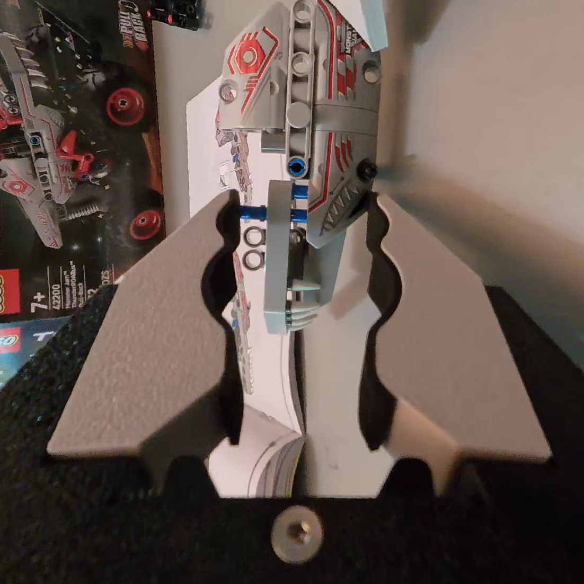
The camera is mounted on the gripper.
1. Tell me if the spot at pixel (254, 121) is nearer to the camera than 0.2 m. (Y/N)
Y.
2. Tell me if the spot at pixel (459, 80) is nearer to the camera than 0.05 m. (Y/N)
N.
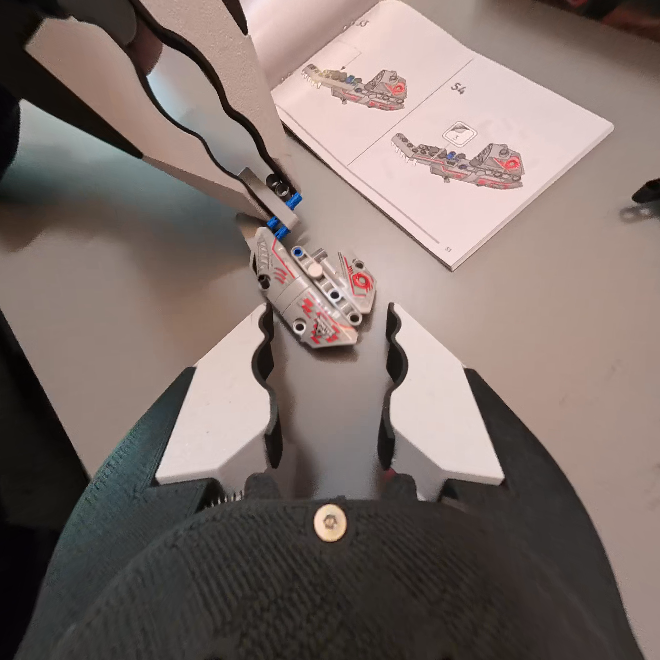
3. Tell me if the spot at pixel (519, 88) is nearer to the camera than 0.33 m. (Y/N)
Y.
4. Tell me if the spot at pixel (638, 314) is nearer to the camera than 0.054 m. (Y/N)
N.
